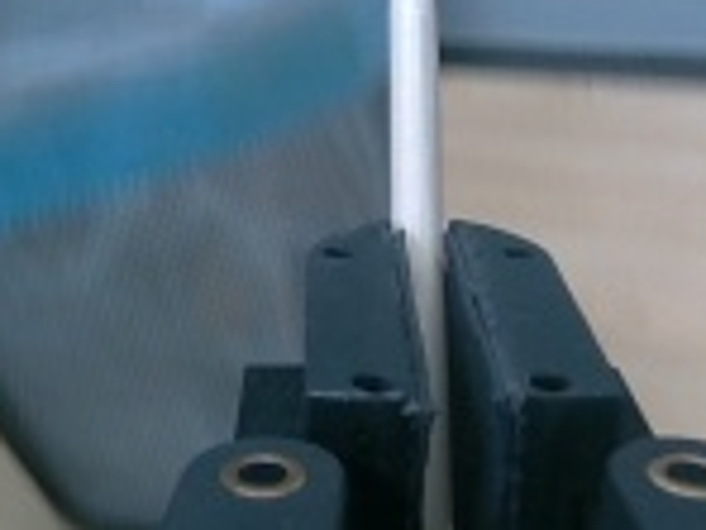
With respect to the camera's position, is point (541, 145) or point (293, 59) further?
point (541, 145)

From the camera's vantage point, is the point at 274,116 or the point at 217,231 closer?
the point at 274,116

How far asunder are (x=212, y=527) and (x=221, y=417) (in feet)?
0.954

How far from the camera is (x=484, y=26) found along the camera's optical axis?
6.371 feet

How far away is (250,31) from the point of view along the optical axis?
0.236 metres

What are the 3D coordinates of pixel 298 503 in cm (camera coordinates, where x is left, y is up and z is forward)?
(0.4, -1.5, 6.7)

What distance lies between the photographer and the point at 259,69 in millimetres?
241

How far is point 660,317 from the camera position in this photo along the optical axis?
1.377ft

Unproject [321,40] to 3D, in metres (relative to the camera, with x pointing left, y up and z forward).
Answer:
(0.007, 0.053, 0.244)

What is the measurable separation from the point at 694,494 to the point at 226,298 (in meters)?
0.268

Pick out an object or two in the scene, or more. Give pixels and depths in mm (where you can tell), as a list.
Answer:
- thin wooden stick (412,31)
- lined waste bin (40,121): 240 mm

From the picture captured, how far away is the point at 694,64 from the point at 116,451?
1563 millimetres

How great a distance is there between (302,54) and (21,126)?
0.068 m

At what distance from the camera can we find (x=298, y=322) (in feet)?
1.152

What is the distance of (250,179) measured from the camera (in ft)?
1.030

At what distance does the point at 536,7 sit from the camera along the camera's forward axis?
6.072 ft

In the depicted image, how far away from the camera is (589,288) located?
449 mm
